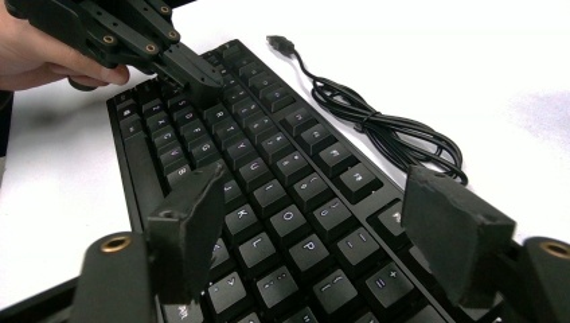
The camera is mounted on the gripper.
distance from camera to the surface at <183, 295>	6.4 cm
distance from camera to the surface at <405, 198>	9.4 cm
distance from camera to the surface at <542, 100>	18.8 cm
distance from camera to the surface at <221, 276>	12.9 cm
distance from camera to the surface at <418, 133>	17.3 cm
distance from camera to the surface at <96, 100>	27.6 cm
